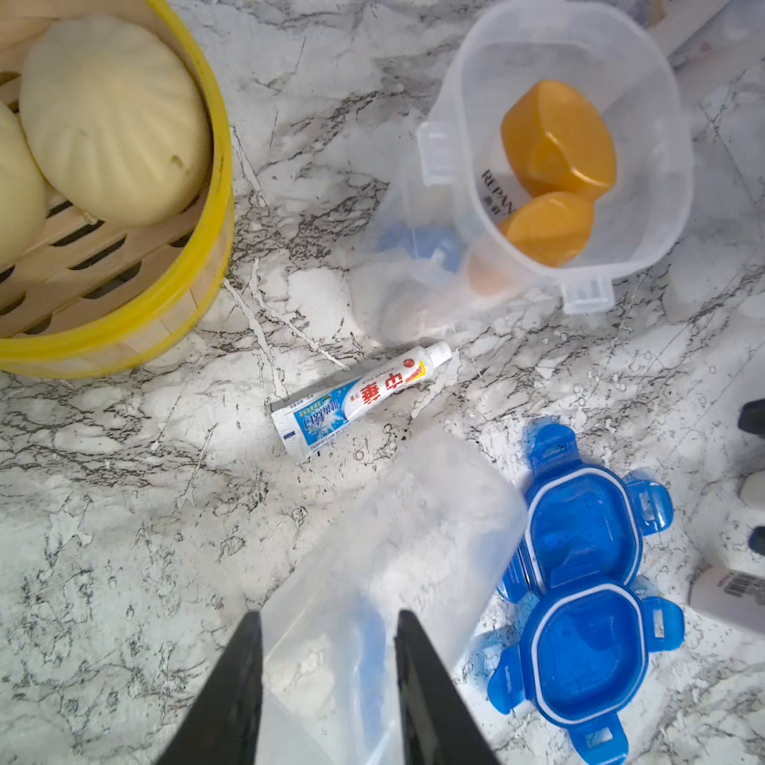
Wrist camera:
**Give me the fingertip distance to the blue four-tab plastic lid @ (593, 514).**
0.238 meters.

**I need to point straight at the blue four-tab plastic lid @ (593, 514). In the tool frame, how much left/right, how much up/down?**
Right by 0.168 meters, down by 0.094 meters.

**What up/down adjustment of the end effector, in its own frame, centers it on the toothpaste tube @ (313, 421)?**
Down by 0.030 meters.

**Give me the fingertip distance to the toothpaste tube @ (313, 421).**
0.138 meters.

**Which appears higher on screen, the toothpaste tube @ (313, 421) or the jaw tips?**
The toothpaste tube @ (313, 421).

